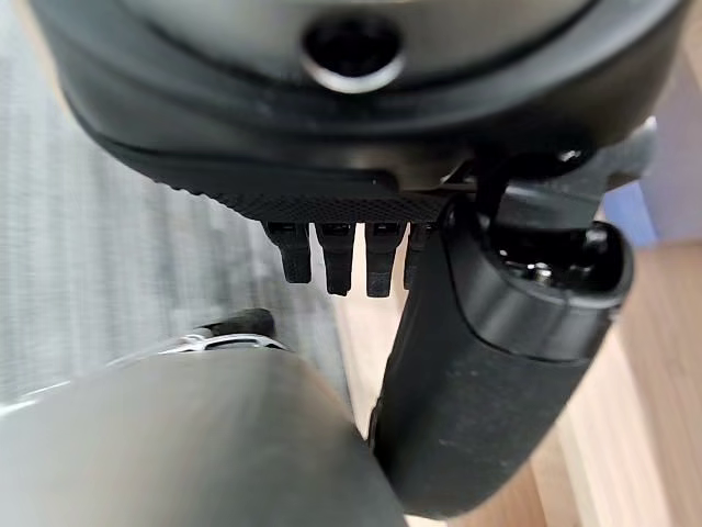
Let me check the distance from point (142, 438) to point (207, 483). Give it in m. Roughly is fine. Just the number. -> 0.03
Which one is closer to the lens, point (78, 261) or point (508, 456), in this image? -> point (508, 456)
If I'm looking through this camera, how far away is point (304, 489) in m? Roughly is fine. Just the number. -> 0.07
I need the actual distance from point (205, 479) to point (90, 283), not the on-screen one. Give it in m. Roughly is fine. Just the number. -> 0.61
Please tell me the depth of point (142, 438) as seen from the camera. Give it in m. Roughly is fine. Just the number. -> 0.09
Between point (90, 283) and point (207, 483), which is nearer the lens? -> point (207, 483)
Tell me how far into the scene point (205, 479) sits, measured from the camera. Give it in m. Roughly is fine. Just the number. -> 0.07
